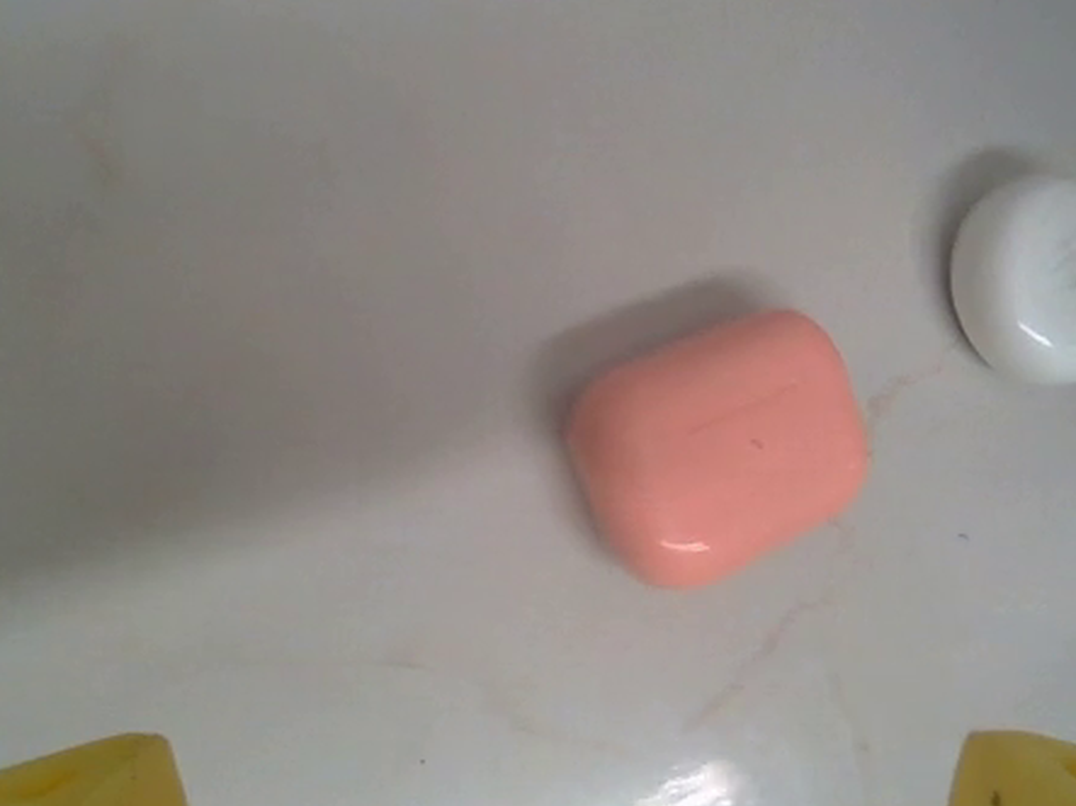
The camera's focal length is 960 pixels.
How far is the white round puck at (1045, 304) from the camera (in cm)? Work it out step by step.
Actual size ≈ 4.6 cm
Opposite edges: (1045, 178), (1045, 382)
Apparent size = 382 - 178 = 204 px
Distance = focal length · actual size / apparent size = 960 · 4.6 / 204 = 21.6 cm
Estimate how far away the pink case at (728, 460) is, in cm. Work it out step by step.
Actual size ≈ 4.2 cm
Opposite edges: (677, 344), (768, 551)
Apparent size = √((768 - 677)² + (551 - 344)²) = 226 px
Distance = focal length · actual size / apparent size = 960 · 4.2 / 226 = 17.8 cm
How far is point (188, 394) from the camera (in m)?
0.160
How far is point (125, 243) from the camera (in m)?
0.157
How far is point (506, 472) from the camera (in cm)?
18.1
